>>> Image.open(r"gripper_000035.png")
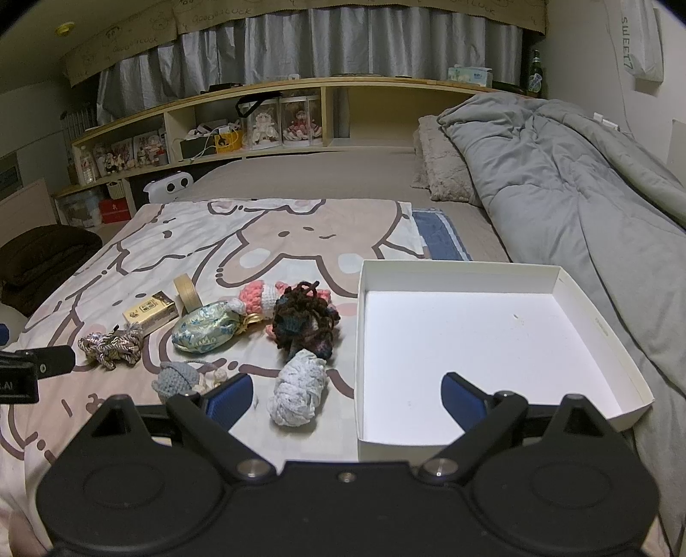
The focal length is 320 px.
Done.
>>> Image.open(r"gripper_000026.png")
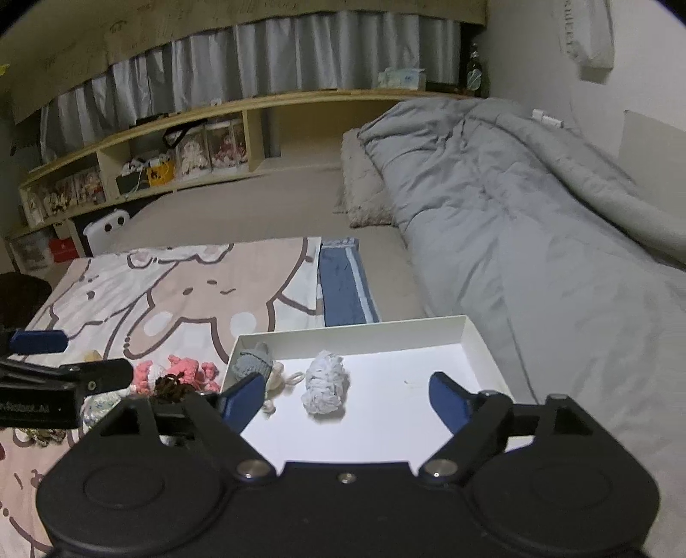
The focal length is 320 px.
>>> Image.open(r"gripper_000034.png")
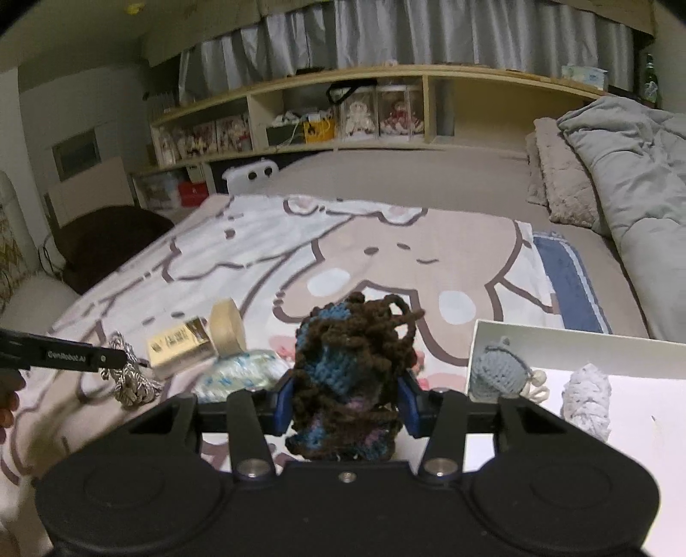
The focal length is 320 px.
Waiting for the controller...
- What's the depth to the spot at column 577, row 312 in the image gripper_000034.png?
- 0.328 meters.
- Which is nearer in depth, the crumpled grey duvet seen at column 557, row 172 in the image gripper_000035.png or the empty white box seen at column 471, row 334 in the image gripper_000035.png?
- The empty white box.
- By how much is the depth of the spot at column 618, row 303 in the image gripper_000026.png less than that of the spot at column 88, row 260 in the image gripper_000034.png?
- 0.585 meters.
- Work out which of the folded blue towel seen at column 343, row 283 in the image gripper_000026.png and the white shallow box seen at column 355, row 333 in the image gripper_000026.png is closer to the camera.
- The white shallow box.
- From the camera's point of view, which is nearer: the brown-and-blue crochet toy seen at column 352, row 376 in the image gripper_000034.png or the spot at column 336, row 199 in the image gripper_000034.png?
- The brown-and-blue crochet toy seen at column 352, row 376 in the image gripper_000034.png.
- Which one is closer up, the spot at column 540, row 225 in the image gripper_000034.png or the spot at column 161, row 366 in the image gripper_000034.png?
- The spot at column 161, row 366 in the image gripper_000034.png.
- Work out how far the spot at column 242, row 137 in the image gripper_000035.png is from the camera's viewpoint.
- 1.214 meters.
